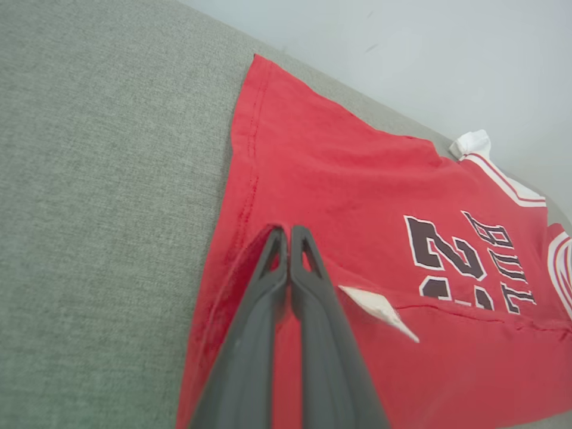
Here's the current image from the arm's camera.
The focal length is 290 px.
The distance from the camera to the spot at 164,98 exceeds that to the spot at 36,347 by 7.6 cm.
The distance from the camera to the garment at 357,179 exceeds that to the spot at 171,293 by 10.5 cm.
The distance from the camera to the spot at 116,153 exceeds that to the spot at 28,352 by 4.7 cm.
The distance from the camera to the spot at 112,159 exceeds that to the spot at 112,266 by 2.1 cm.
From the garment at 357,179 to the spot at 171,293 it is 16.2 cm.
